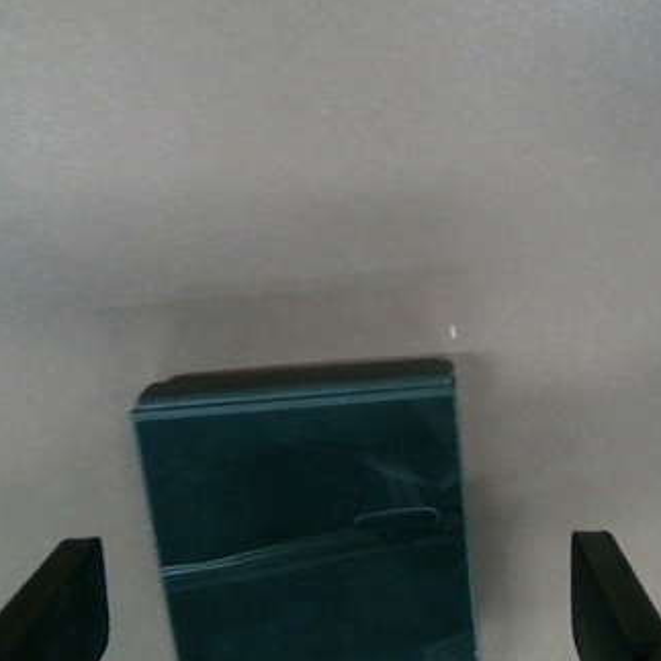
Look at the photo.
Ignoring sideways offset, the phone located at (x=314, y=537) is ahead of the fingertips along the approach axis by 0.5 in.
